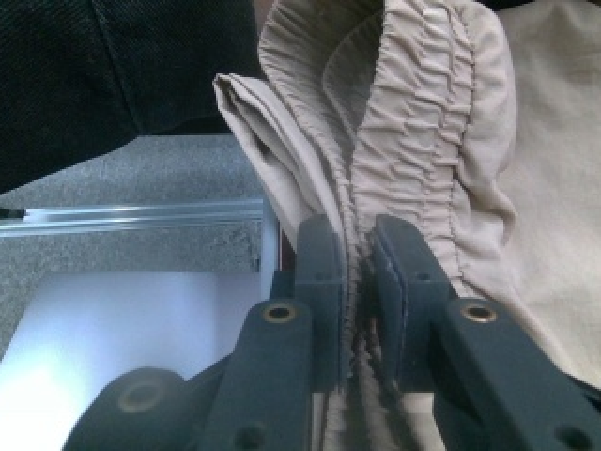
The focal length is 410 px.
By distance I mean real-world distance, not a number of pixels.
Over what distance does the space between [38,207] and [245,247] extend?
0.595m

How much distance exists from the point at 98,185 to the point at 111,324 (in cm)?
114.6

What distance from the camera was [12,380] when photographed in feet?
0.580

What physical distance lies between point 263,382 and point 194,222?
1.104 m

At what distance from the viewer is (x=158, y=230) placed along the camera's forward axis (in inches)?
43.72

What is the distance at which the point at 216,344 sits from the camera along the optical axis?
7.60 inches

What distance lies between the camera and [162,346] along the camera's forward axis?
0.626 feet

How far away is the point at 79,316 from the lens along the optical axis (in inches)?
7.72

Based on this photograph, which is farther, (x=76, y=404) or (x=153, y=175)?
(x=153, y=175)

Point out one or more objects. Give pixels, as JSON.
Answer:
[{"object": "garment", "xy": [577, 188]}, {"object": "dark sleeve", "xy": [61, 76]}]

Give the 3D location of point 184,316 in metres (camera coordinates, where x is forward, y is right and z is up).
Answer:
(0.200, -0.056, -0.044)

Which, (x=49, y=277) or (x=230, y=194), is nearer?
(x=49, y=277)

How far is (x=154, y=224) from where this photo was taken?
1.118m

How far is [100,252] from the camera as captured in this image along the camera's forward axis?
105.9 cm

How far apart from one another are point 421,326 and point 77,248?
1.154m

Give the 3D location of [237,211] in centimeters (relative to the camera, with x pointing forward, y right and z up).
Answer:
(115.2, -17.4, 3.9)

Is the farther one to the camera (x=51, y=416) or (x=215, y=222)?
(x=215, y=222)

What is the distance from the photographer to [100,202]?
1.173 metres
